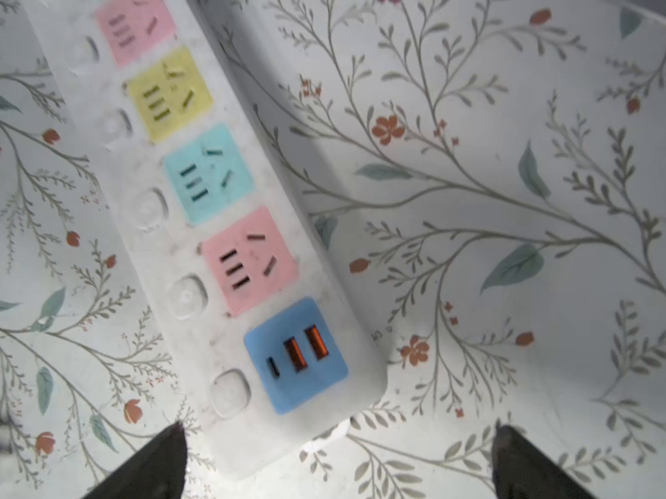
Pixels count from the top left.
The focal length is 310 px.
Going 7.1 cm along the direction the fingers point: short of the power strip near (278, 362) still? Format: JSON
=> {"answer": false}
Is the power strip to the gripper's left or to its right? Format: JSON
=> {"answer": "left"}
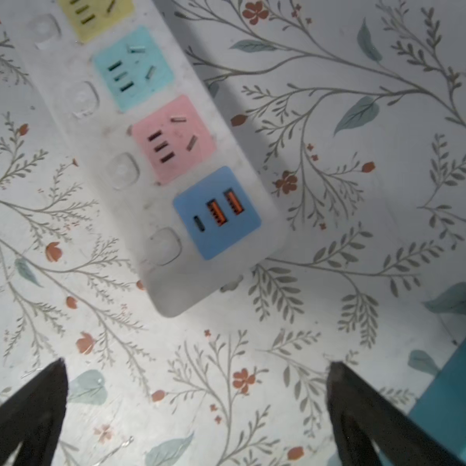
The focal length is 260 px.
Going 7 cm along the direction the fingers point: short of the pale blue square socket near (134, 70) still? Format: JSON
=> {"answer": true}
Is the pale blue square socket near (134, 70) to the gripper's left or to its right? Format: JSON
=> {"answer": "left"}
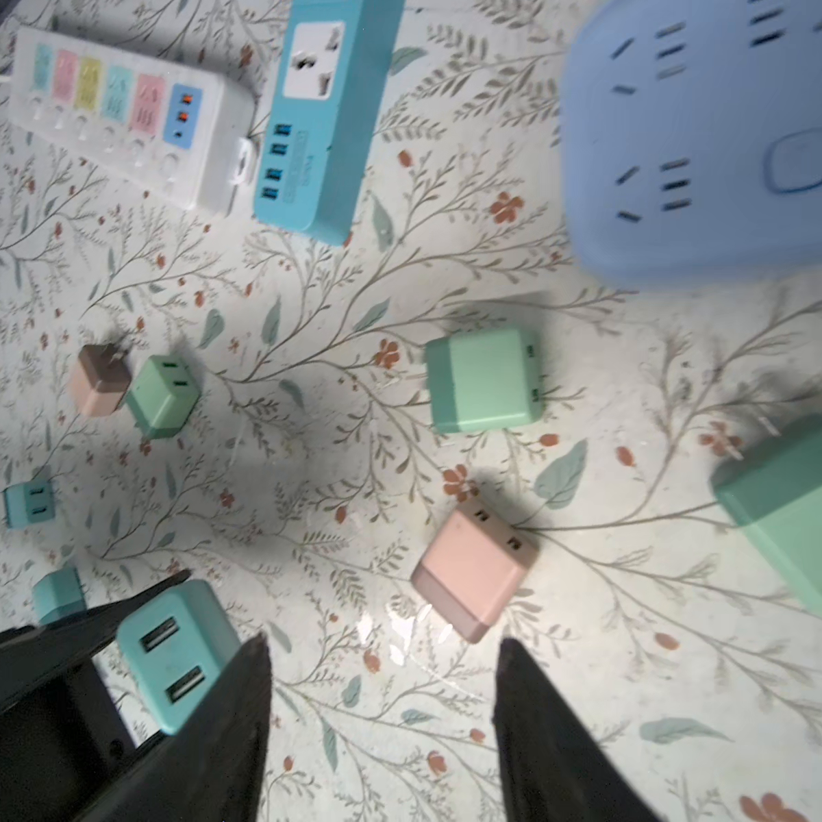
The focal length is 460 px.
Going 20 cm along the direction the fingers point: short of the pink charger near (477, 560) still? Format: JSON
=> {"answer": false}
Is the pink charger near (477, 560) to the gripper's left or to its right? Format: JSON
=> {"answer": "right"}
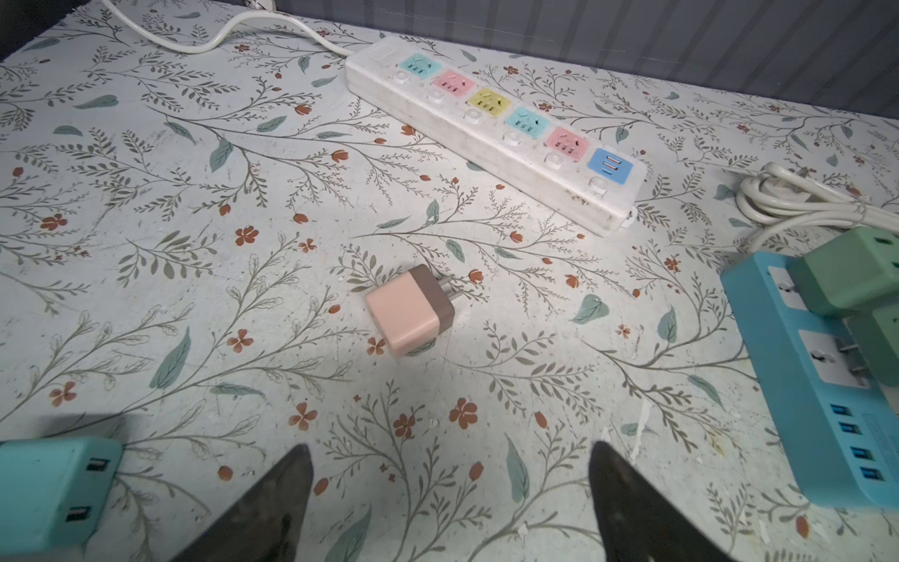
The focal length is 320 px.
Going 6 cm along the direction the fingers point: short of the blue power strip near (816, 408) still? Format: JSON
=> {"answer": true}
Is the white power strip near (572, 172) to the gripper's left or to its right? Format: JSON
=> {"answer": "right"}
